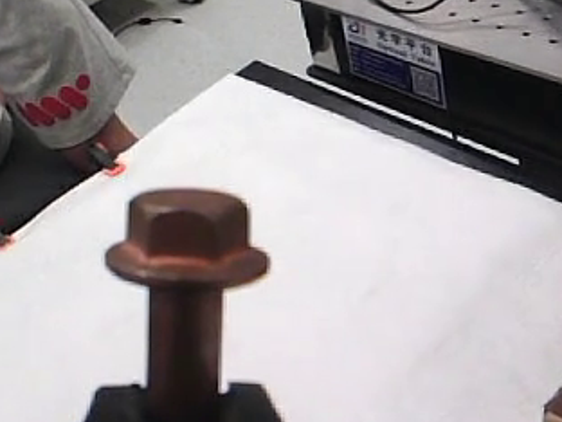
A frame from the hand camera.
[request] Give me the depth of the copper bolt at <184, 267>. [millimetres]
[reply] 100 mm
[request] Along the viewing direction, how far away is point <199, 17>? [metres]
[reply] 2.197 m
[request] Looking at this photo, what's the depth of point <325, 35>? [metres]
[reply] 0.848 m
